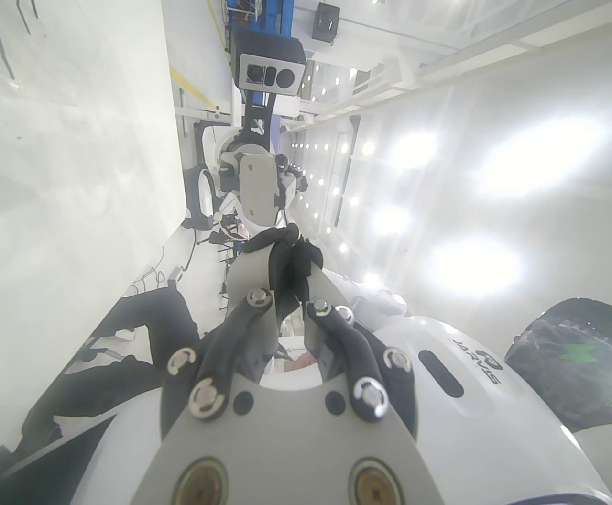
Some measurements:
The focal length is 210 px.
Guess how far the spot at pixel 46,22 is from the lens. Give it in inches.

It's 8.6 in away.

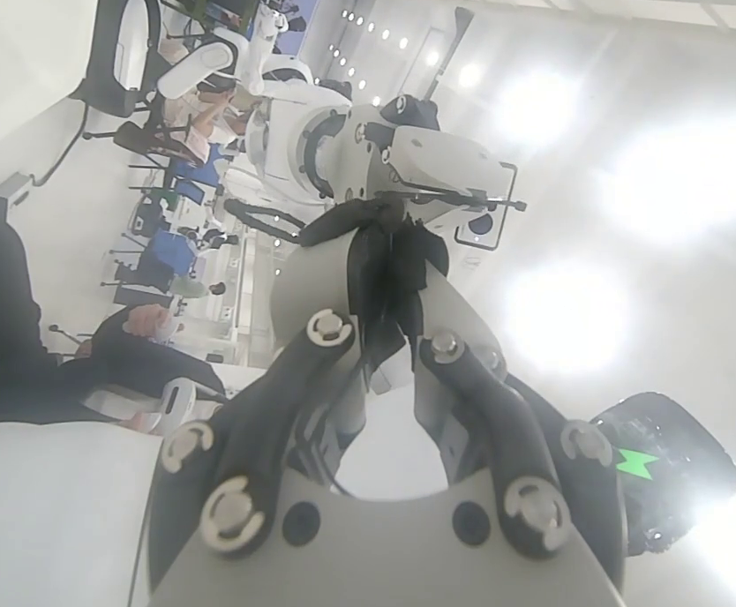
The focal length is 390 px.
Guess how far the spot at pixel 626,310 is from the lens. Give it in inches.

It's 103.8 in away.

